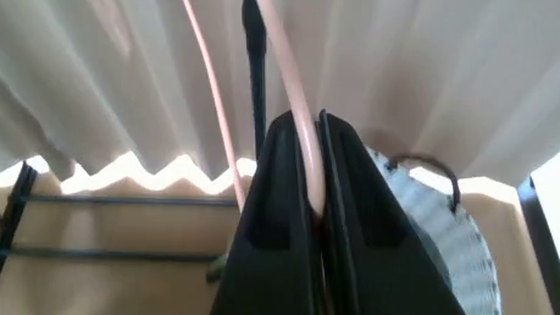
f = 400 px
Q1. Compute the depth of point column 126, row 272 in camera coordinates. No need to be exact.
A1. 1063 mm

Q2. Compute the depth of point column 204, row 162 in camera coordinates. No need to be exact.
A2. 1183 mm

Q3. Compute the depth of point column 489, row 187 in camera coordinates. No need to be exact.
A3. 1223 mm

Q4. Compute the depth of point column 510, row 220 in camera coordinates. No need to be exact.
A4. 1171 mm

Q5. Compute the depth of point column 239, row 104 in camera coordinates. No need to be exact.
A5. 968 mm

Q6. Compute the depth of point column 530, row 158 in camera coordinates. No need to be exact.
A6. 1094 mm

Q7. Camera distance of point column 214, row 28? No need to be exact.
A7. 740 mm

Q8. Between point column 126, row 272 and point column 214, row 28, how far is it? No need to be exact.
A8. 699 mm

